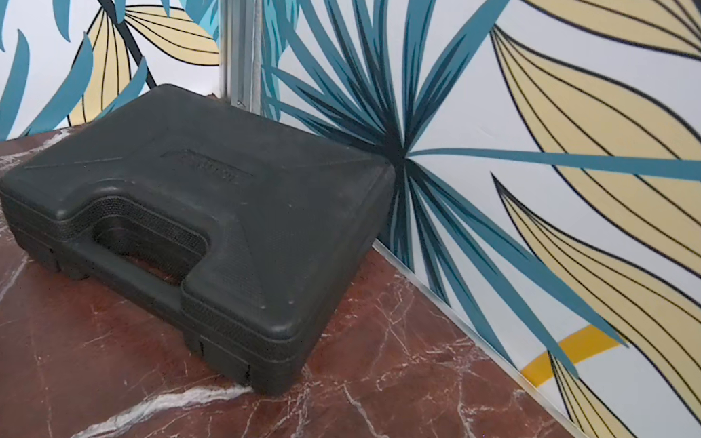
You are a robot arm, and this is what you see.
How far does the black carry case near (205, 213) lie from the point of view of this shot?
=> Close to 27.7cm.
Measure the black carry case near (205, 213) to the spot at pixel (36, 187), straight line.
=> Estimated: 11.6cm.
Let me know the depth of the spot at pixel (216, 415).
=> Around 25.2cm.
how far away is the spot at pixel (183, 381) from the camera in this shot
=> About 26.3cm.
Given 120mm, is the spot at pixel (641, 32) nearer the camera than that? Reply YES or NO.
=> NO
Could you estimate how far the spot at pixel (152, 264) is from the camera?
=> 30.8cm, roughly.
